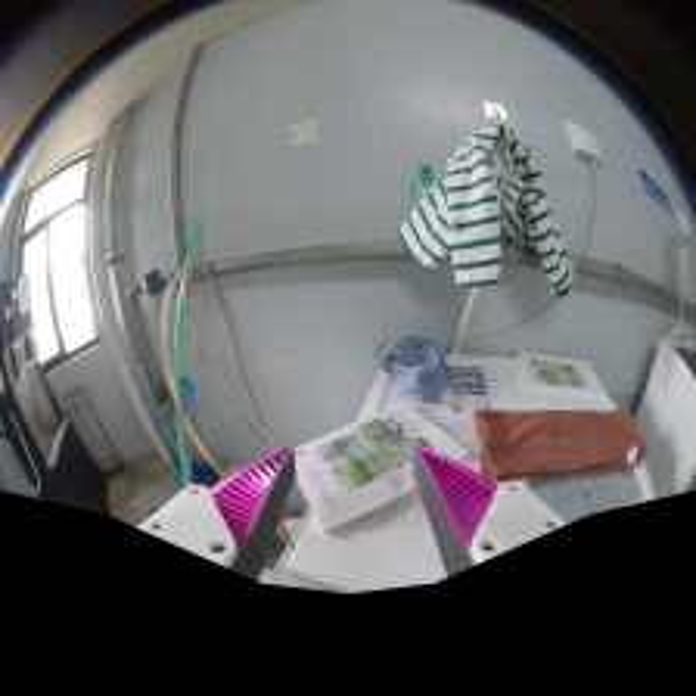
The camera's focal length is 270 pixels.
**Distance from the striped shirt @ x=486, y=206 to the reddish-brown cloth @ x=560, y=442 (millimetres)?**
approx. 410 mm

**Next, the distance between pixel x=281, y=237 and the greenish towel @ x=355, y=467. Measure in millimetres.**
approx. 651 mm

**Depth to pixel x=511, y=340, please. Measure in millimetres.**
approx. 637 mm

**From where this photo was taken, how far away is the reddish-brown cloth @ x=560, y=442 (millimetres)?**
approx. 320 mm

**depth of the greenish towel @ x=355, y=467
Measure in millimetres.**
approx. 363 mm

